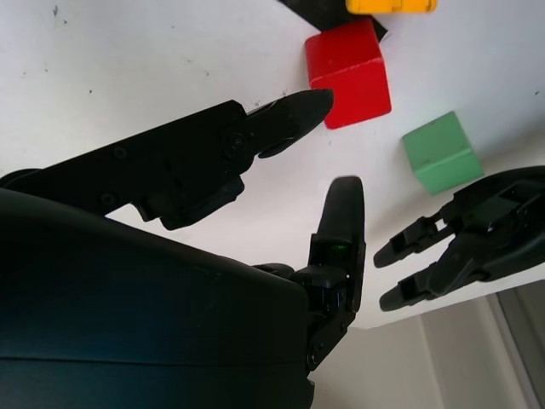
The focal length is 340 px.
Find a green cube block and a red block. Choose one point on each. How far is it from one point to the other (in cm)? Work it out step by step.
Green cube block: at (444, 159), depth ≈ 27.8 cm
Red block: at (345, 61), depth ≈ 20.0 cm
Offset in the image plane ≈ 10.9 cm
Depth offset = 27.8 - 20.0 = 7.8 cm
Total distance = sqrt(offset in the image plane^2 + depth offset^2) = sqrt(10.9^2 + 7.8^2) = 13.4 cm
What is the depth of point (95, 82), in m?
0.27
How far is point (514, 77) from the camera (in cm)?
25.8
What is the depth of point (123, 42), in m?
0.24
